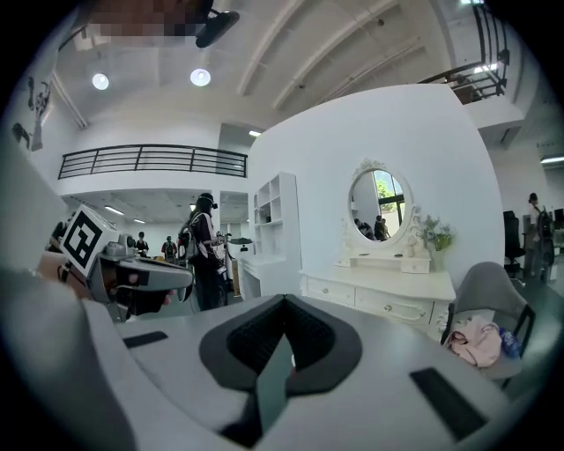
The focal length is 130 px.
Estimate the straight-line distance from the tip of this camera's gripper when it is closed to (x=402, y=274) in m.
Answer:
0.900

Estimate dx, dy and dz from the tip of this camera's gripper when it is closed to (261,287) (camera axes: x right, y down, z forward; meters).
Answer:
(-0.241, 0.601, 1.285)

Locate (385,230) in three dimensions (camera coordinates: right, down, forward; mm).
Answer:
(753, 12, 842)

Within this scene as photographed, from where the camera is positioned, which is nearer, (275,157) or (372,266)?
(372,266)

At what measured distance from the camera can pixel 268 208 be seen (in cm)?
207.2

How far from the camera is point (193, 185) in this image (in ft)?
9.395

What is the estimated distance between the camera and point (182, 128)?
2.874 m

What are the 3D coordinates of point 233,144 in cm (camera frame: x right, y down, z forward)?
(-196.3, -326.0, 447.3)

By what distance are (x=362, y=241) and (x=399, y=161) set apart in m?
0.670

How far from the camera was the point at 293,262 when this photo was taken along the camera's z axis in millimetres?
1618

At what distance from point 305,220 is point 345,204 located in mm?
579

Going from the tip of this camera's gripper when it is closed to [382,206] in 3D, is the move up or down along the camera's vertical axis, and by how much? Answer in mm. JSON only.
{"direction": "up", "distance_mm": 221}

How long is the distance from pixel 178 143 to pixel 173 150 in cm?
39.0

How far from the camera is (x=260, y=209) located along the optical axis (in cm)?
211.7

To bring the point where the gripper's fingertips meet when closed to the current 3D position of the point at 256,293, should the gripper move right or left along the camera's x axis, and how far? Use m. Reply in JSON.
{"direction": "left", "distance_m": 0.411}

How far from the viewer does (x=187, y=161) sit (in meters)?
2.848

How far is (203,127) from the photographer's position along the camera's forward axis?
318.2 cm

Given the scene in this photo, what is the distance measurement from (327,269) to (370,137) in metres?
1.149

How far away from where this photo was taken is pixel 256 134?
4.597 m

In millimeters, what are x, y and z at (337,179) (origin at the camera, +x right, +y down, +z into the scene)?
(511, -474, 1178)

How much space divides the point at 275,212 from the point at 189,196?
3107mm

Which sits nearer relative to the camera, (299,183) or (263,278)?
(263,278)

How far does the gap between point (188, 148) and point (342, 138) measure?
3835mm

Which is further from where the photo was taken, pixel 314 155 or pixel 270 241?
pixel 270 241

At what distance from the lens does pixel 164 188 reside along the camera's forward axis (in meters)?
2.510

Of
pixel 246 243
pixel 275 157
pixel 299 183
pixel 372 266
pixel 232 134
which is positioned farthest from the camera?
pixel 232 134

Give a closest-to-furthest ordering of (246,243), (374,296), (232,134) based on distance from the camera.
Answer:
(374,296), (246,243), (232,134)
